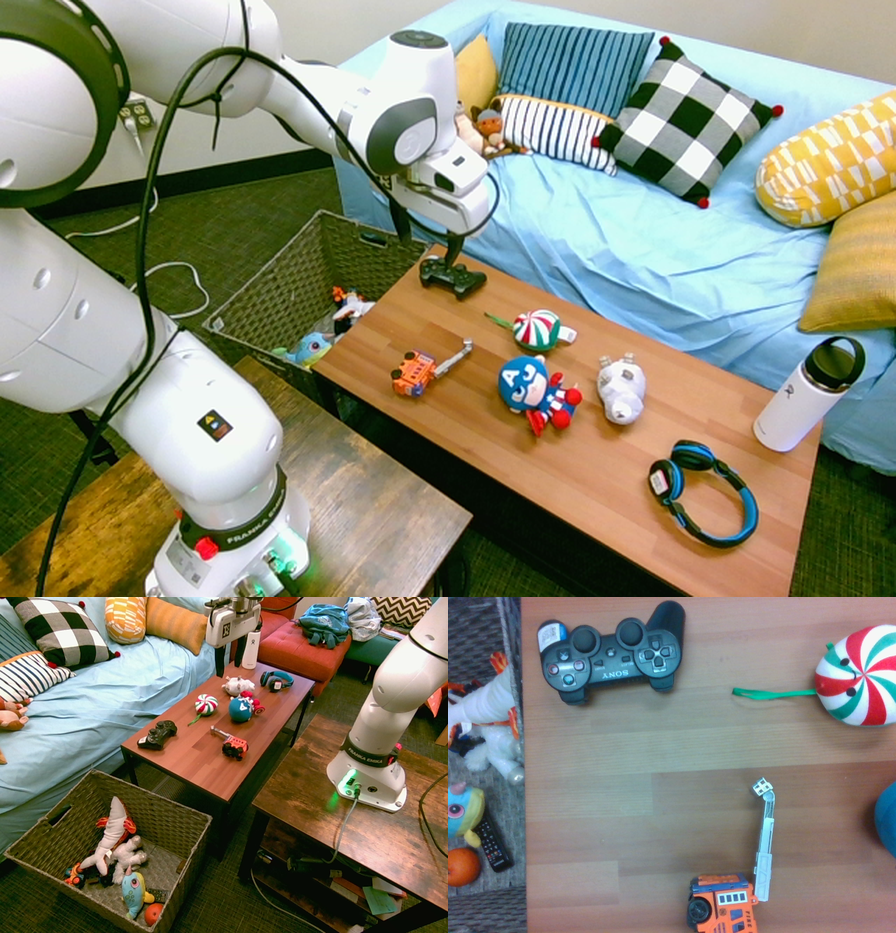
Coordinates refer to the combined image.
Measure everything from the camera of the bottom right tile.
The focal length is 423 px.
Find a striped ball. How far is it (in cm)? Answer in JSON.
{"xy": [857, 676], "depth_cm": 40.7}
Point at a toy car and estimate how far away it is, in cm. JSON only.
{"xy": [722, 911], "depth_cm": 40.1}
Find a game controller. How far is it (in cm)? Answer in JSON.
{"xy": [613, 655], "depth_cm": 43.4}
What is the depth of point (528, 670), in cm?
48.8
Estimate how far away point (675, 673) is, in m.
0.482
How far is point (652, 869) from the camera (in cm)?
46.4
